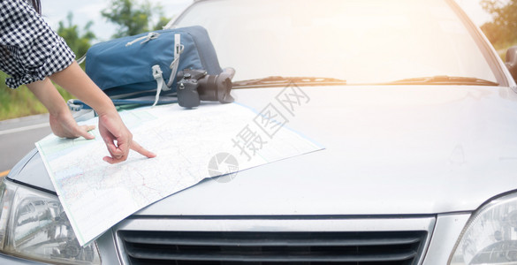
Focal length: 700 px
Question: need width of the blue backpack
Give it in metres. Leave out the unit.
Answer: 0.27

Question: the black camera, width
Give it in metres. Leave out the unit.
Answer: 0.11

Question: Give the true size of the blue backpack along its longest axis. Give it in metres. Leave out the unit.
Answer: 0.55

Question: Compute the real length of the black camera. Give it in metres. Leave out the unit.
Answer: 0.19

